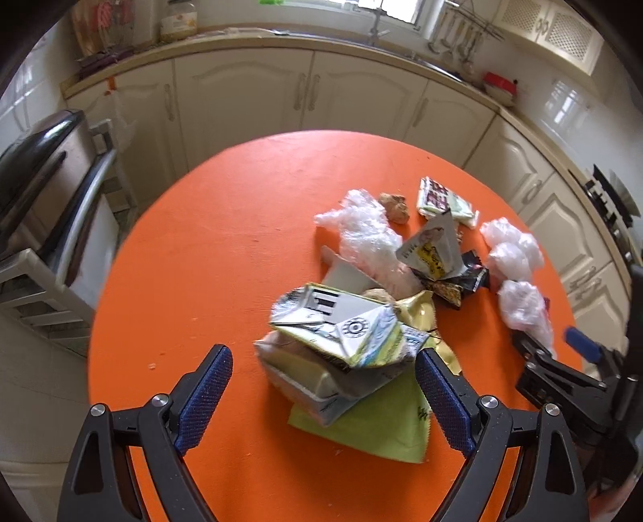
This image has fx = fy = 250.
Between pixel <198, 131> and pixel <181, 109>, the one more in the foreground is pixel <181, 109>.
Pixel <441, 195> lies at roughly 319 millimetres from the camera.
Of pixel <353, 86> and pixel <220, 489>, the shallower in depth is pixel <220, 489>.
The camera is separated from pixel <186, 323> by 192 millimetres.
From where the picture was taken, pixel <280, 376> is about 140 millimetres away.
Between pixel <181, 109> and pixel <441, 195>, the distance is 864 millimetres.
Taking depth into account, pixel <186, 323> and pixel <198, 131> are 862 millimetres apart.
